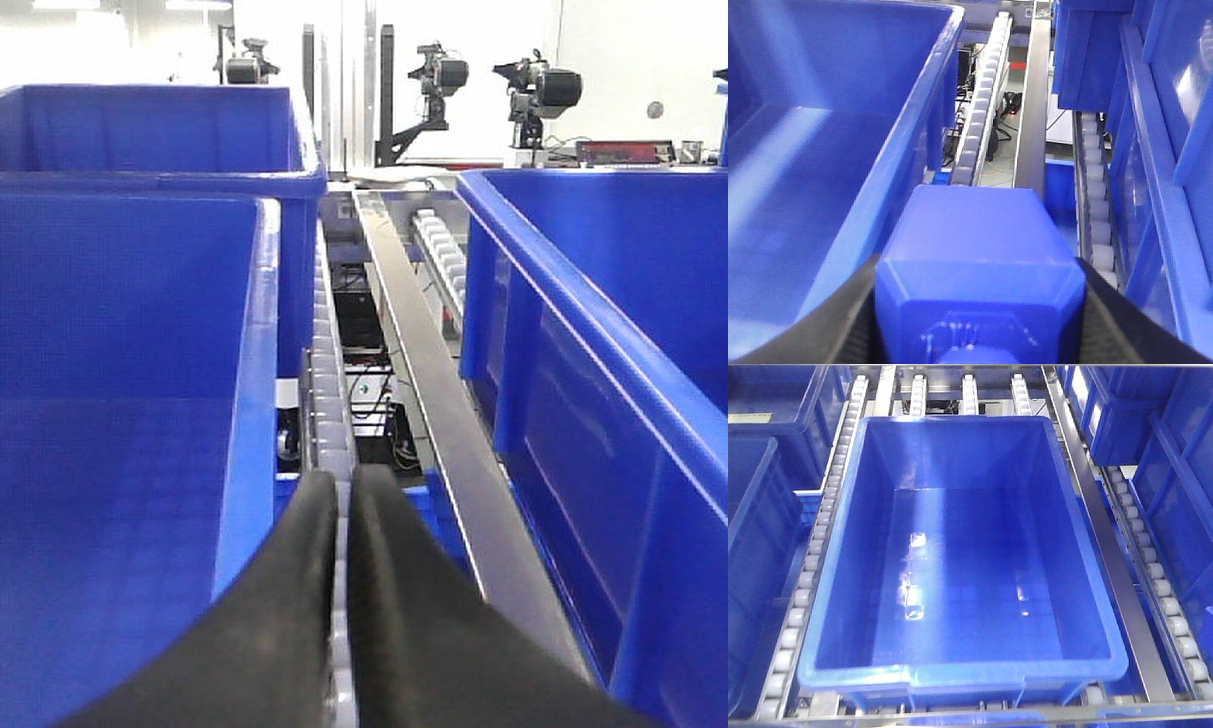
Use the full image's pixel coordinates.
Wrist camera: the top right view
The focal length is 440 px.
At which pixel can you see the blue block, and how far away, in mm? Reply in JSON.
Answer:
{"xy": [975, 237], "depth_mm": 109}

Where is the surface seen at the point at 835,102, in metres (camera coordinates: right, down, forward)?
(-0.201, -0.119, 0.659)

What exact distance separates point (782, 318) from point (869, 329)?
0.347 m

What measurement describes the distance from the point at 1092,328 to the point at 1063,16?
22.58 inches

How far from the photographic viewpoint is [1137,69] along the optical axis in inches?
17.68

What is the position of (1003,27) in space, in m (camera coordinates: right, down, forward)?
(0.072, -0.340, 0.962)

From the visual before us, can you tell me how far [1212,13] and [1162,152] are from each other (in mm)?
102

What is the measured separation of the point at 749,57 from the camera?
632 millimetres

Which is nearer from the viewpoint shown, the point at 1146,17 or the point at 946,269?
the point at 946,269

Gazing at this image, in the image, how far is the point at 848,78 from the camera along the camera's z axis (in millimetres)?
630

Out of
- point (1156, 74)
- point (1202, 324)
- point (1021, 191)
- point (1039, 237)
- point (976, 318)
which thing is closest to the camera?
point (976, 318)

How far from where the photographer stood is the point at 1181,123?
1.108ft

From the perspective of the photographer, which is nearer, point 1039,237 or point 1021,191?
point 1039,237

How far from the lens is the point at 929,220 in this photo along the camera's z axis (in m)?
0.120

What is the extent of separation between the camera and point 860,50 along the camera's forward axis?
1.967 ft

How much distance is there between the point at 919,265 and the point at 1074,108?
0.619 meters

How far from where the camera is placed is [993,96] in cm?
75.1

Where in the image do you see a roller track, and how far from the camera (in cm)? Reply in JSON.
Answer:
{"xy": [983, 113], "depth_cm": 69.3}

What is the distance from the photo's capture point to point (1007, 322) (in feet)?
0.275
